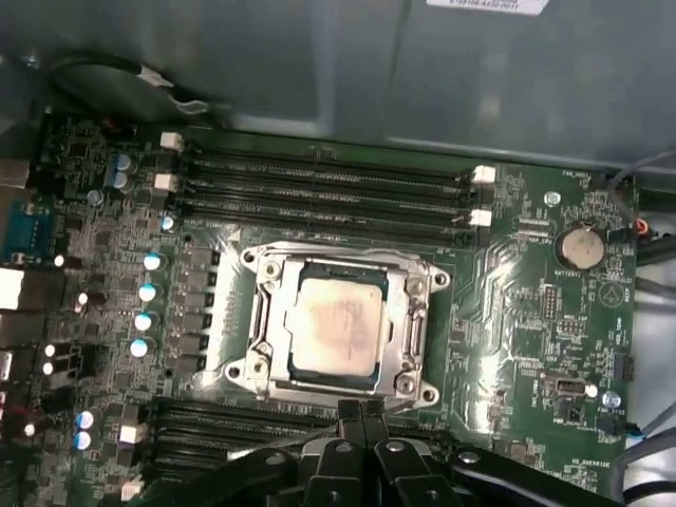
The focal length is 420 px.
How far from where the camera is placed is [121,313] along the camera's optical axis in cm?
20.4

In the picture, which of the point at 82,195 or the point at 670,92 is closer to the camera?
the point at 670,92

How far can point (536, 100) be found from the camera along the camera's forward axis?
0.152 m

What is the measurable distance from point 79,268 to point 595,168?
260 mm

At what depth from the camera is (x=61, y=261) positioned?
19.4 cm

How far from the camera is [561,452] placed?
19.7 cm

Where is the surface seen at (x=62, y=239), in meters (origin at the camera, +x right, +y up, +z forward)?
(-0.136, 0.009, 0.207)

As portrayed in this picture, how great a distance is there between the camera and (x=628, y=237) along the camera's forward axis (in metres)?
0.195

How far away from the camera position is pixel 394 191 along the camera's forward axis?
0.207 metres

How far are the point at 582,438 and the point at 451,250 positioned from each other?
0.109m

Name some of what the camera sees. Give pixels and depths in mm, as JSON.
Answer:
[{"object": "thin silvery cpu cover", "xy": [414, 318], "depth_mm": 197}, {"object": "green motherboard", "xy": [528, 306], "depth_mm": 203}, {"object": "pale silver-beige cpu", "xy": [335, 322], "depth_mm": 195}, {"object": "round silver coin battery", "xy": [580, 247], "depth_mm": 199}]

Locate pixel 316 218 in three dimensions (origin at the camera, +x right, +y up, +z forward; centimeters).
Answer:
(-0.9, 2.0, 20.7)

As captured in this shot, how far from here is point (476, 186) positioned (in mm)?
194

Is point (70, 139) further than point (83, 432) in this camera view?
Yes

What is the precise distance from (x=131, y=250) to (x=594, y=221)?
0.230 metres

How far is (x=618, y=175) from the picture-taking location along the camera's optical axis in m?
0.190

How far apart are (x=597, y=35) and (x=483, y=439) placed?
0.557 ft
